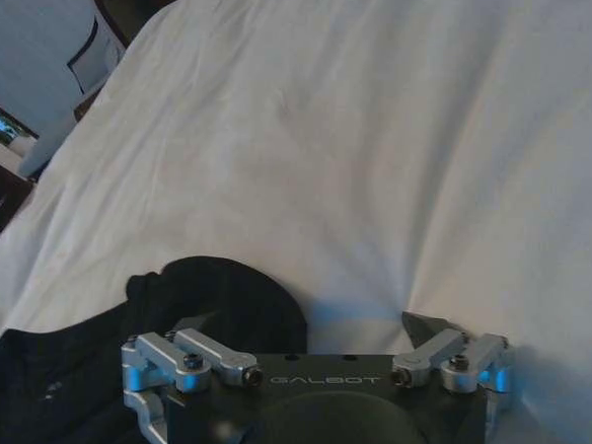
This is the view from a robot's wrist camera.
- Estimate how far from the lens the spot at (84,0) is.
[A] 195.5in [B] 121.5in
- [B]
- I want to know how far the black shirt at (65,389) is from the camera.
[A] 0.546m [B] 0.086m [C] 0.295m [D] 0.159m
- [C]
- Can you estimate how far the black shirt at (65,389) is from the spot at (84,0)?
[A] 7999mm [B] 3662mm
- [B]
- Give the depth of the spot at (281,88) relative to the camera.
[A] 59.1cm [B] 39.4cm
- [B]
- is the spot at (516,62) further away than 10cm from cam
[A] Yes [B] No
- [A]
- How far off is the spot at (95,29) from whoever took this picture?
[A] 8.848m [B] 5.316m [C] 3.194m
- [C]
